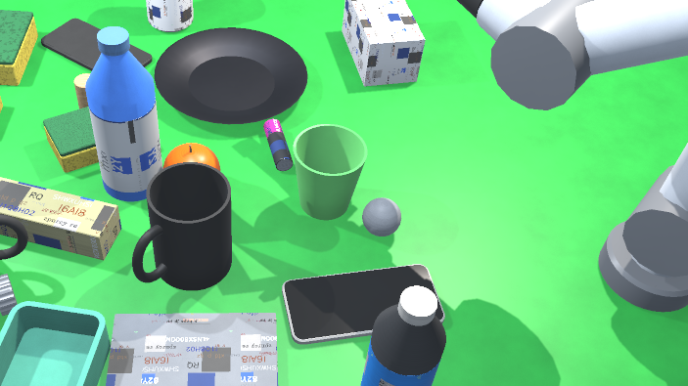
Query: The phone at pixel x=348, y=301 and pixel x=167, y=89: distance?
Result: Roughly 37.8 cm in a straight line.
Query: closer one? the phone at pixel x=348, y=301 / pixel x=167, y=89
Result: The phone at pixel x=348, y=301.
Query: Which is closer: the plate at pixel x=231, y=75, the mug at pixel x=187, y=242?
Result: The mug is the nearer one.
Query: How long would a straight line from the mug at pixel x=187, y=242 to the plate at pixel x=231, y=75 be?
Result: Roughly 35.3 cm in a straight line.
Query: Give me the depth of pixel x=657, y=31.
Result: That's 65.8 cm.
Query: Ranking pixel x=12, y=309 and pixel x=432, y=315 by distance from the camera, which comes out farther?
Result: Probably pixel x=12, y=309.
